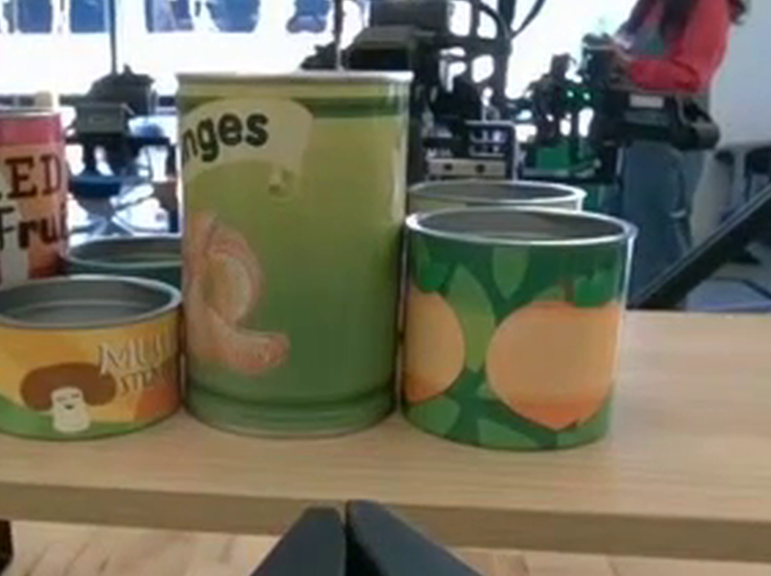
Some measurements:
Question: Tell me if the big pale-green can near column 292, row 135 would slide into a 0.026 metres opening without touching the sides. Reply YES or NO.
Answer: NO

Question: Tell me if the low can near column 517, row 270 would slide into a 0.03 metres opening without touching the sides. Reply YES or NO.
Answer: NO

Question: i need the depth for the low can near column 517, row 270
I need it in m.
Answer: 0.238

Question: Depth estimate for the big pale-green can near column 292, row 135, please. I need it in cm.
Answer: 23.0

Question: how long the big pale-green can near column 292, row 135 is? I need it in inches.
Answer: 3.9

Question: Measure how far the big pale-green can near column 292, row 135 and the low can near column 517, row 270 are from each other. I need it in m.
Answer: 0.070

